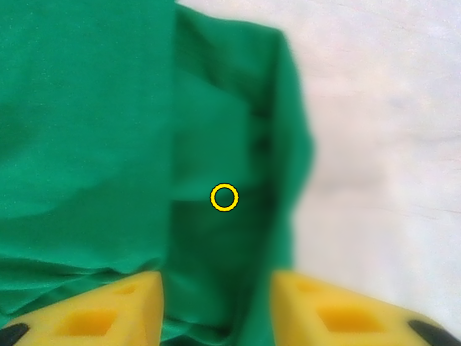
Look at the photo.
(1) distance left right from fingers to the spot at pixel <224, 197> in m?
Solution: Right 0.006 metres
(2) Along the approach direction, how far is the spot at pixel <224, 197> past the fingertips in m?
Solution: 0.088 metres
